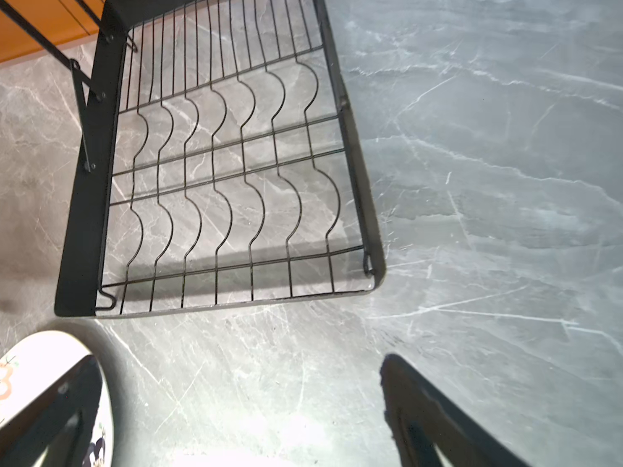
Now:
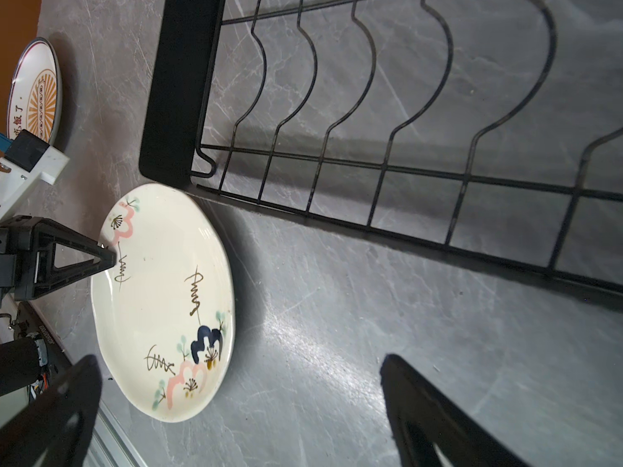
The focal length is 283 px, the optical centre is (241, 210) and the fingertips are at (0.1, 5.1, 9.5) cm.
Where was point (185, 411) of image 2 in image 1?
out of view
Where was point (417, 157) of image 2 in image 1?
[236, 259]
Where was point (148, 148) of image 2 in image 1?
[61, 296]
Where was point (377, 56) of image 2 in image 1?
[202, 212]
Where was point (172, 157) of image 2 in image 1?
[80, 300]
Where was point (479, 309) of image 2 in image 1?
[284, 334]
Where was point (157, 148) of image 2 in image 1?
[67, 296]
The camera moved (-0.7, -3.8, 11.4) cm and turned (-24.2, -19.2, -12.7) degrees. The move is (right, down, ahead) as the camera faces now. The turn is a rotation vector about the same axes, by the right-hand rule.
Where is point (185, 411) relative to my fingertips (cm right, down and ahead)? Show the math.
In image 1: out of view, so can't triangulate
Depth ~ 24.0 cm
Right of the camera ~ -4.7 cm
Down from the camera ~ 15.9 cm
Offset = (right, down, depth) - fingertips = (-4.7, 15.9, 24.0) - (0.1, 5.1, 9.5) = (-4.8, 10.8, 14.5) cm
Would closing now pinch that exact spot? no
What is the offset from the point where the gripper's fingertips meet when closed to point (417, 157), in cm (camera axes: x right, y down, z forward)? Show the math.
In image 1: (236, 259)
Lens distortion: small
Corrected for the turn = (236, 259) rotated by (24.2, 19.2, 12.7) degrees = (338, 146)
Shift in x = 338 - 417 = -79 px
Pixels from centre = 338 - 241 = 97 px
Depth = (focal length * move right - pixels from centre * move ahead) / shift = (283 * (-0.7) - 97 * 11.4) / (-79) = (-198.1 - 1105.8) / (-79) = -1303.9 / (-79) = 16.5 cm
Right of the camera ~ 10.3 cm
Down from the camera ~ -2.9 cm
Offset = (right, down, depth) - fingertips = (10.3, -2.9, 16.5) - (0.1, 5.1, 9.5) = (10.2, -8.0, 7.0) cm
Would closing now pinch that exact spot? no
